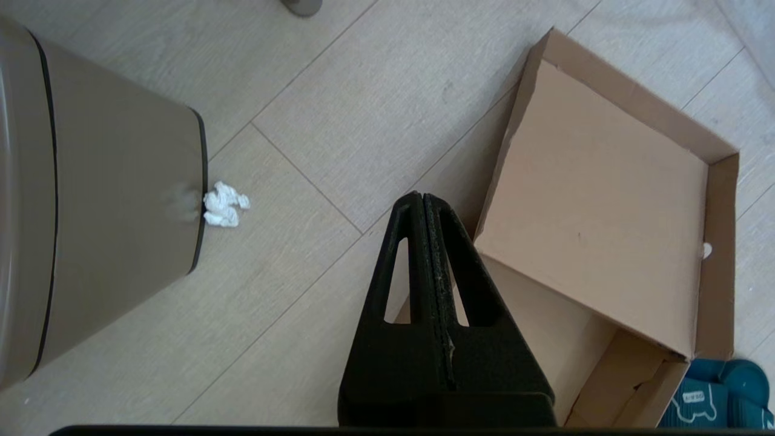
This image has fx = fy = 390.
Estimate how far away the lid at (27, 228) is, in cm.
22.4
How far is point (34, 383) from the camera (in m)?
0.516
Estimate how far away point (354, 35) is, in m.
0.522
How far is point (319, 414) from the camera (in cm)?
56.5
